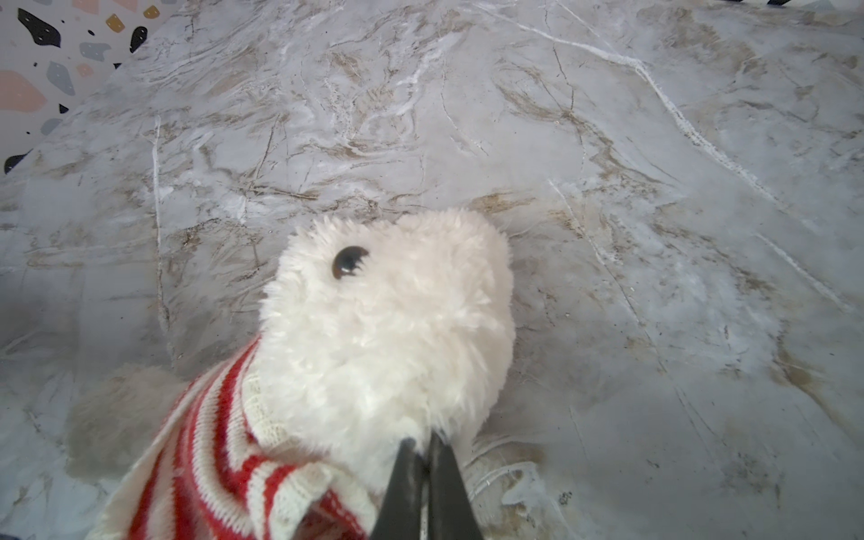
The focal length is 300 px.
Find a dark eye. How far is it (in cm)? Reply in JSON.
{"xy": [346, 261], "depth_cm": 12.1}
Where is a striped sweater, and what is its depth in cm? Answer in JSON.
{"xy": [205, 486], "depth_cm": 10.6}
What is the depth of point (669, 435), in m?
0.195
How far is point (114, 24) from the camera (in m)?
0.491
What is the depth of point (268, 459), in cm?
10.7
